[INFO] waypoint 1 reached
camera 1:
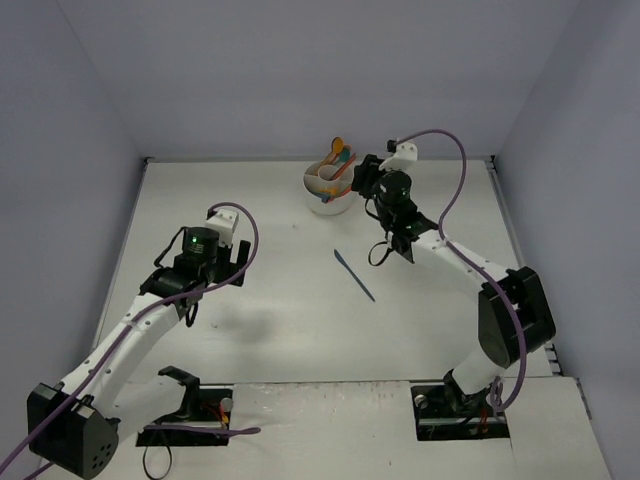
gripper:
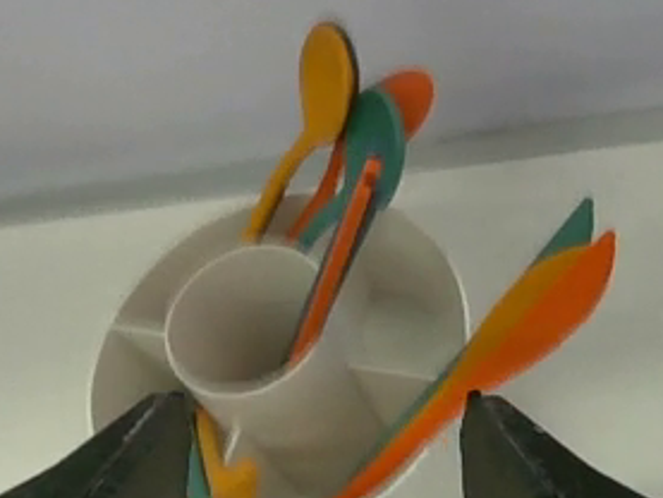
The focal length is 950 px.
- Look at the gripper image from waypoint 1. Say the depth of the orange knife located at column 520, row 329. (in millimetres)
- about 276mm
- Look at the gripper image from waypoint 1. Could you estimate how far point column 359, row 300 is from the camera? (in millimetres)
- about 368mm
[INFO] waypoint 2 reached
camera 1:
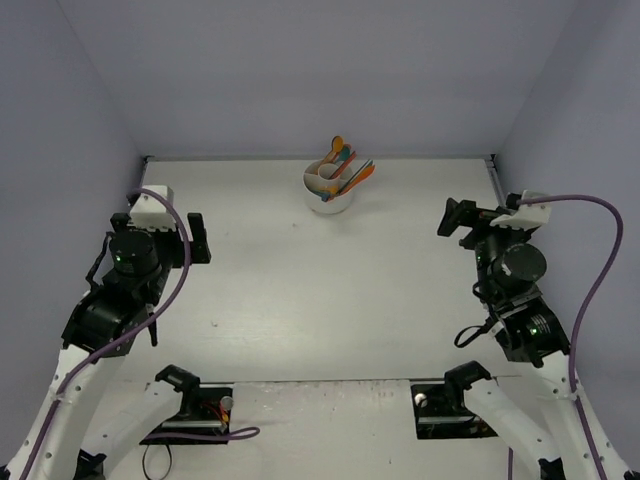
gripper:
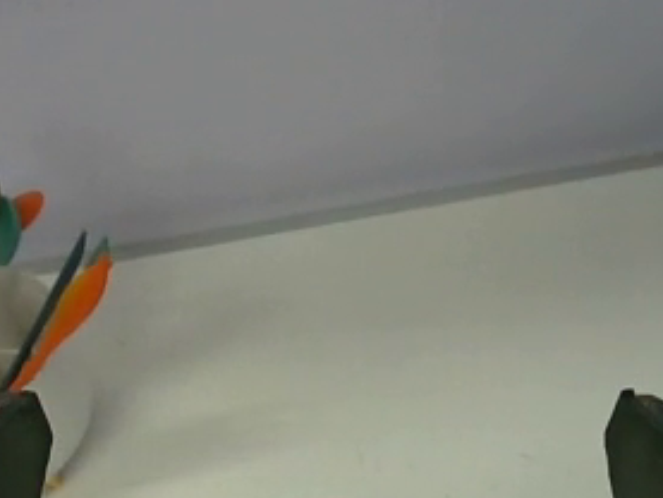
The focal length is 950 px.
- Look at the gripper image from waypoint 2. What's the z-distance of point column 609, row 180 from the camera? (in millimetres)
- about 732mm
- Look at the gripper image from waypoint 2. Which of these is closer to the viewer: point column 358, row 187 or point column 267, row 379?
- point column 267, row 379
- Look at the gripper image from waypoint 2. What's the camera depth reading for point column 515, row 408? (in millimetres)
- about 591mm
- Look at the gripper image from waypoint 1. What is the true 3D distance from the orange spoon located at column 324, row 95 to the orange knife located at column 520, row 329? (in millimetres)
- about 119mm
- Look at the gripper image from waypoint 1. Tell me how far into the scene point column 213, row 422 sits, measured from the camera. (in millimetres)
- about 324mm
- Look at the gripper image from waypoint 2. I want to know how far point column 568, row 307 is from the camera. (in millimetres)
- about 645mm
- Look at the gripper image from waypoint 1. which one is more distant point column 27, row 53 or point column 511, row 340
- point column 27, row 53
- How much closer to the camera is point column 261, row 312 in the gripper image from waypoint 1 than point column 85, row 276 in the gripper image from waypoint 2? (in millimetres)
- 175mm
